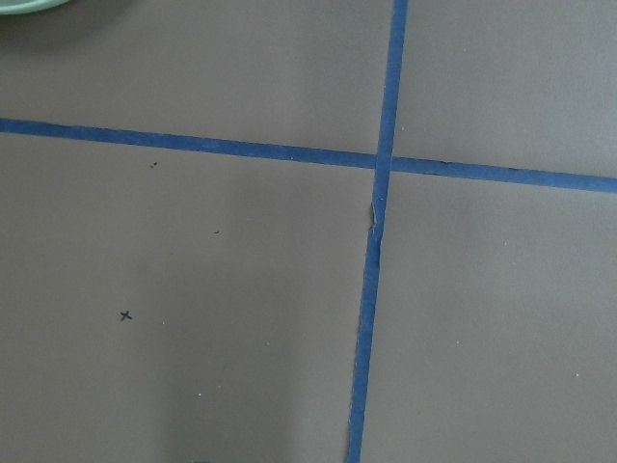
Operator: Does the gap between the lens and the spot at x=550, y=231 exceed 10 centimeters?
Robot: Yes
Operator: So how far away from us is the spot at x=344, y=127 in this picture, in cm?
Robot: 31.2 centimeters
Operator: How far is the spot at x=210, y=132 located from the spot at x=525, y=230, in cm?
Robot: 22.9 centimeters
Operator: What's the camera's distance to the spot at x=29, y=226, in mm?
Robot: 317 millimeters
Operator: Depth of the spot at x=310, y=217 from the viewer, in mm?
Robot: 311 millimeters
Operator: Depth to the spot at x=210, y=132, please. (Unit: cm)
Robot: 31.5 centimeters
